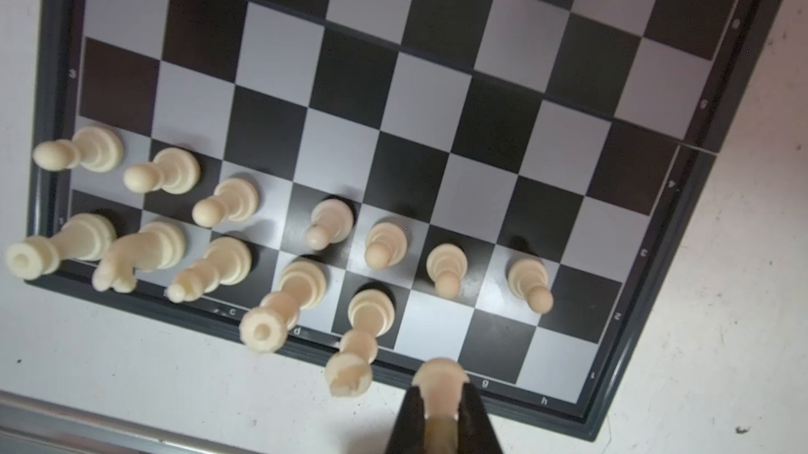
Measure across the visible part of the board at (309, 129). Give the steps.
Real size: about 25.3 cm
Opposite edges: (39, 115), (713, 152)
Size in the image = sqrt((713 - 39)^2 + (152 - 115)^2) = 675 px
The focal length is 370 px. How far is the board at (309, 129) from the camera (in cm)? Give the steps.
Distance from the camera = focal length * real size / size in the image = 370 * 25.3 / 675 = 13.9 cm
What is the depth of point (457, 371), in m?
0.103
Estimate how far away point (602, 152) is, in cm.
14.0
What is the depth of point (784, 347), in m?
0.179
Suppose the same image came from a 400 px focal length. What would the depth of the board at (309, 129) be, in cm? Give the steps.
Distance from the camera = focal length * real size / size in the image = 400 * 25.3 / 675 = 15.0 cm
